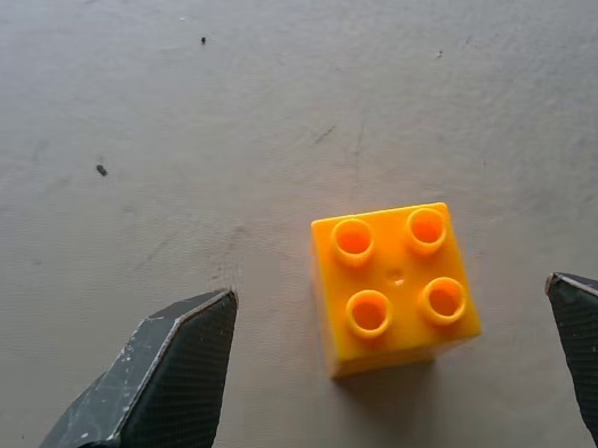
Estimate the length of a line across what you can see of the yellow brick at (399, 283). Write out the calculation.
Real span ~ 3.0 cm
Opposite edges: (322, 300), (464, 270)
Span in the image = sqrt((464 - 322)**2 + (300 - 270)**2) = 145 px
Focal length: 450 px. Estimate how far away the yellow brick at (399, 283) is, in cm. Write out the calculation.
Distance = focal length * real span / span in the image = 450 * 3.0 / 145 = 9.3 cm
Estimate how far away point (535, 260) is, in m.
0.130
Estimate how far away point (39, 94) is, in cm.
13.7
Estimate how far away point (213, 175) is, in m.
0.132
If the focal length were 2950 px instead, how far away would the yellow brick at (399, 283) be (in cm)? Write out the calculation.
Distance = focal length * real span / span in the image = 2950 * 3.0 / 145 = 61.0 cm
